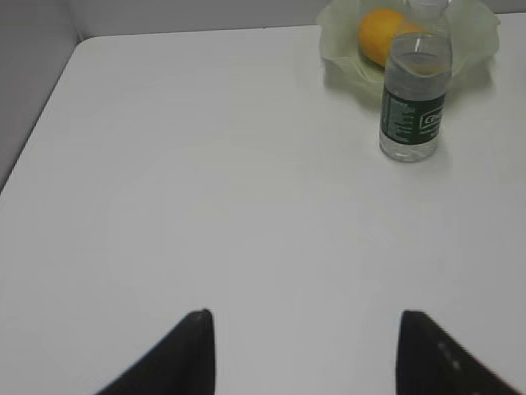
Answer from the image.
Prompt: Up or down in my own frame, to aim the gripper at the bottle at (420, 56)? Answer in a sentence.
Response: In gripper coordinates, the vertical direction toward the bottle at (420, 56) is up.

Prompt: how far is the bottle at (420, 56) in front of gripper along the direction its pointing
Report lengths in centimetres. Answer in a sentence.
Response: Depth-wise, along the approach, the bottle at (420, 56) lies in front of the fingers by 34.3 cm.

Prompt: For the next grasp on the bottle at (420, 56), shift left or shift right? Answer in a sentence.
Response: To bring the tool in line with the bottle at (420, 56), nudge it right.

